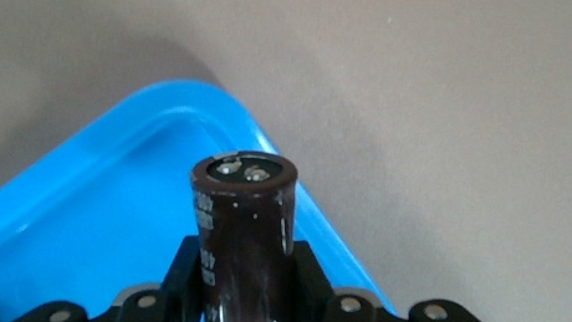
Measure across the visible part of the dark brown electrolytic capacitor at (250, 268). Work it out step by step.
Physical span ≈ 2.4 cm
Edges: (203, 268), (291, 268)
Apparent span = 291 - 203 = 88 px
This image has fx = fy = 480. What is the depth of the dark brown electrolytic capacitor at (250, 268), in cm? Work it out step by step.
Depth = focal length * physical span / apparent span = 480 * 2.4 / 88 = 13.1 cm
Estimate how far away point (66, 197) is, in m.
0.231
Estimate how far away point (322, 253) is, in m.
0.232
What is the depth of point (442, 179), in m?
0.268
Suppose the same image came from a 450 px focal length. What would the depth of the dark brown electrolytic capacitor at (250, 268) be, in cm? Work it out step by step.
Depth = focal length * physical span / apparent span = 450 * 2.4 / 88 = 12.3 cm
